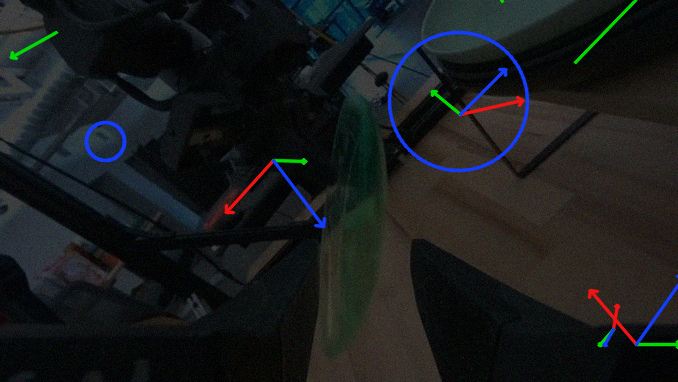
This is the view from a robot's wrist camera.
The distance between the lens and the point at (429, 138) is 0.57 m.
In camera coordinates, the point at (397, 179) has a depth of 0.55 m.
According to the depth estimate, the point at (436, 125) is 0.58 m from the camera.
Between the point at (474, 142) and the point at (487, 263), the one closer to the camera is the point at (487, 263).
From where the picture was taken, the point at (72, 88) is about 3.93 m away.
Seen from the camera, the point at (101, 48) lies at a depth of 0.22 m.
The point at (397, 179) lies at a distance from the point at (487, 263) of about 0.25 m.
